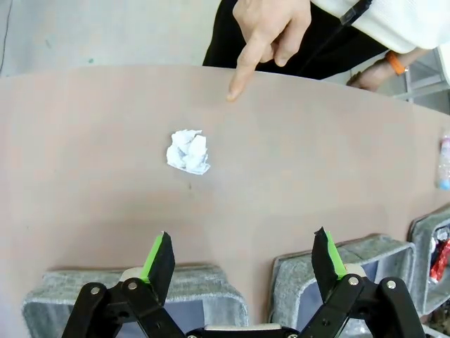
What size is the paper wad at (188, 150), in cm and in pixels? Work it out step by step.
Real size ≈ 5.5 cm
Opposite edges: (188, 129), (188, 172)
Apparent size = 172 - 129 = 43 px
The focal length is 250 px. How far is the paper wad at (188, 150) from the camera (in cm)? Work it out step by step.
Depth = focal length × real size / apparent size = 250 × 5.5 / 43 = 32.0 cm
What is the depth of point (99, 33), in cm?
110.6
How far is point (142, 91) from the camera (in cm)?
32.8
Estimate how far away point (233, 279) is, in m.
0.36
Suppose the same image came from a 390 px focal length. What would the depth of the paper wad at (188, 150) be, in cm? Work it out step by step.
Depth = focal length × real size / apparent size = 390 × 5.5 / 43 = 49.9 cm
